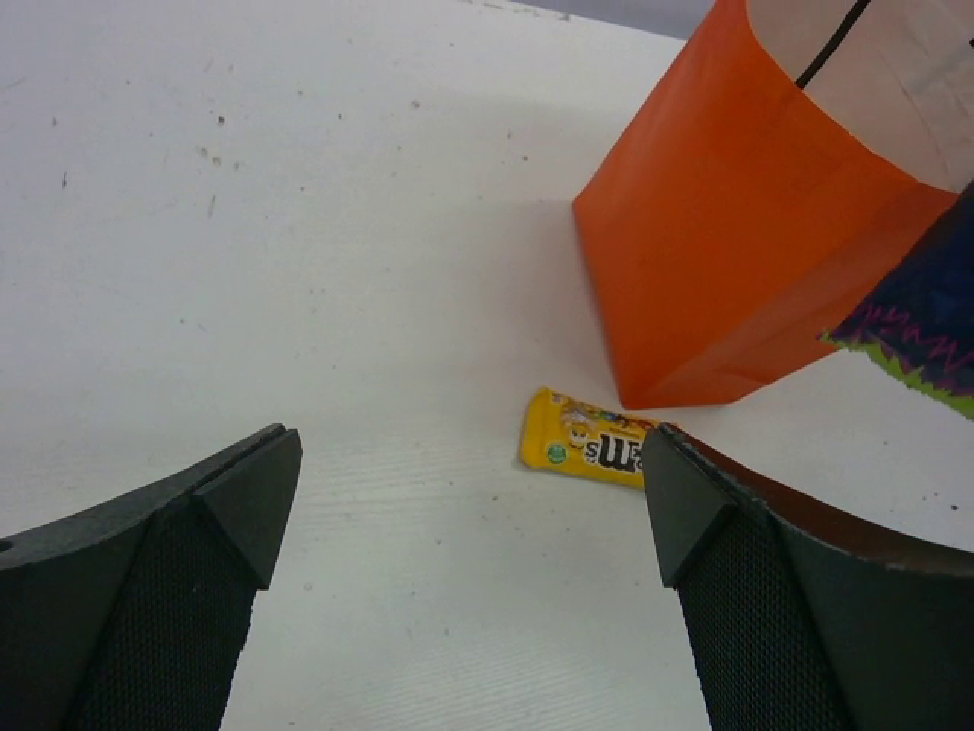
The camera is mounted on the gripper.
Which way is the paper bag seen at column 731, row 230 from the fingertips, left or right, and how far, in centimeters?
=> right 14.2 cm
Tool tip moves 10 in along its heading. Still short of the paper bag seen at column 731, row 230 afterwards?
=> no
